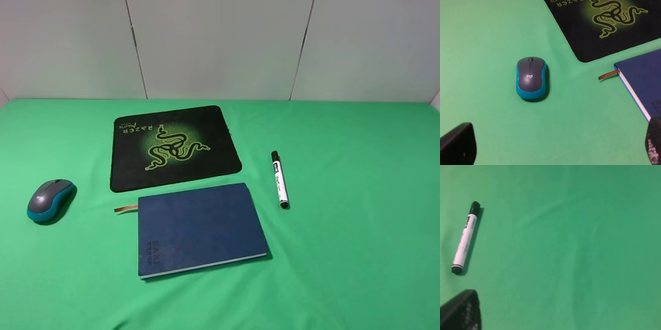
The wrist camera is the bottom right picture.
Project the fingertip-to-pen at (x=465, y=237) vector onto the approach axis: how long is it (centimeters)? Reply in plain English.
Around 30.2 centimeters to go.
Tell me whether the pen at (x=465, y=237) is left or right of the end effector. Reply in plain English.
Left, as far as I can tell.
